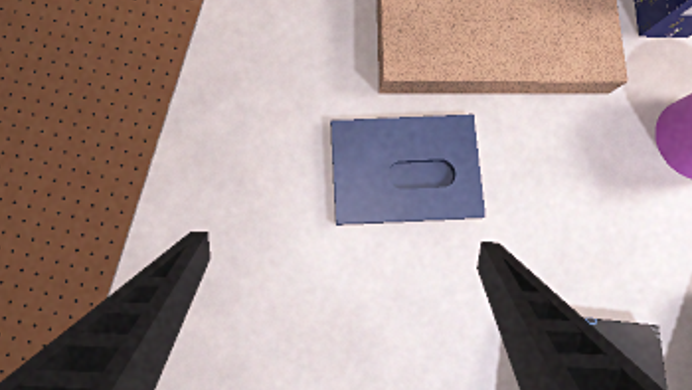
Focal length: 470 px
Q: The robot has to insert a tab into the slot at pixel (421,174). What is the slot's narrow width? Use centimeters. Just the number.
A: 2.1
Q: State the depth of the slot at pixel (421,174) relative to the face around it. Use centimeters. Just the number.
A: 0.8
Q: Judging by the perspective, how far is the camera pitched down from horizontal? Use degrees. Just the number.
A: 81
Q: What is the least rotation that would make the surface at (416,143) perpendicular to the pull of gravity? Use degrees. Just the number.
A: 0
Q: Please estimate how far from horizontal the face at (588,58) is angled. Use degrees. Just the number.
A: 0
